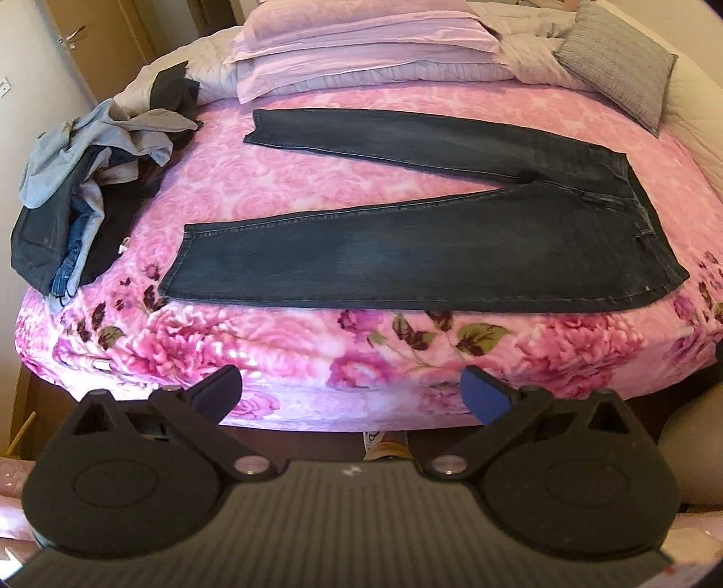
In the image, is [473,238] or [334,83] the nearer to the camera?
[473,238]

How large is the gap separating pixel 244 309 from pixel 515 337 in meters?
0.409

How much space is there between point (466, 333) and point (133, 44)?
9.056 ft

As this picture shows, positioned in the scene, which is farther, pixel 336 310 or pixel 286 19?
pixel 286 19

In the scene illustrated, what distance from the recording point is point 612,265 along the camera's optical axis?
451 millimetres

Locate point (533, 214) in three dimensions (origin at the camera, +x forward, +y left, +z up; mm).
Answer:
(526, -320, 135)

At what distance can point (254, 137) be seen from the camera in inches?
29.88

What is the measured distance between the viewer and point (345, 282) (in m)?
0.501

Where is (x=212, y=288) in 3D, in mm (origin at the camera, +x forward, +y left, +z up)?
(529, 234, 4)

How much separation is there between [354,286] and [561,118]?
2.529 feet

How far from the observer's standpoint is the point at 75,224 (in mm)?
548

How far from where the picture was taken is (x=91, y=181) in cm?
52.9

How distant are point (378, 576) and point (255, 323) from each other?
1.585ft

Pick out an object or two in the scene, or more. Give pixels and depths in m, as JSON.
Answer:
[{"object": "bed", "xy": [406, 388], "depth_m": 0.450}]

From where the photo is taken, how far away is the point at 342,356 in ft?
1.496

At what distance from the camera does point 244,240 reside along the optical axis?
0.570 m

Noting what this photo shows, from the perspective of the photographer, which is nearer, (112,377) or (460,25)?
(112,377)

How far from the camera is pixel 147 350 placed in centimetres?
49.9
